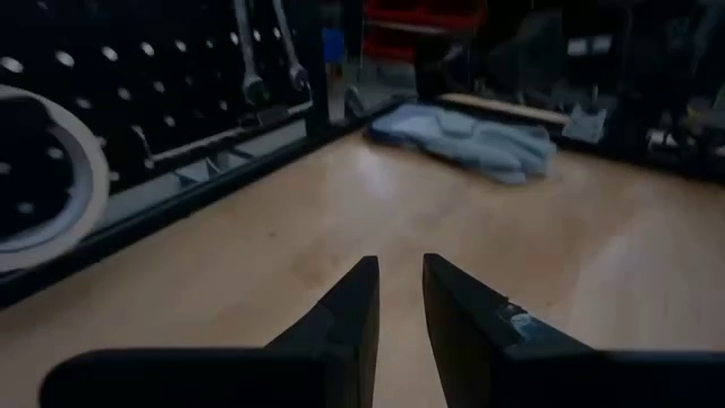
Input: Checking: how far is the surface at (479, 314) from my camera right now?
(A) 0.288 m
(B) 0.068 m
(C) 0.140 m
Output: B
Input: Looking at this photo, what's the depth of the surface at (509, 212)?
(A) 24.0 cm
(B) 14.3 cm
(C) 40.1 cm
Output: C
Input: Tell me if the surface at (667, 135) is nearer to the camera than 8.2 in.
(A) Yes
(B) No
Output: B
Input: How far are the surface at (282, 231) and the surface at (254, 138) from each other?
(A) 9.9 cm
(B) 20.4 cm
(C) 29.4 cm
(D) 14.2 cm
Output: D
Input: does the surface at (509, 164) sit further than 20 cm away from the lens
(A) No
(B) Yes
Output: B
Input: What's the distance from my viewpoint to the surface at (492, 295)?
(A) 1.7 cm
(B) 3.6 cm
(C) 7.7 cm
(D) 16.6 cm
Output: C
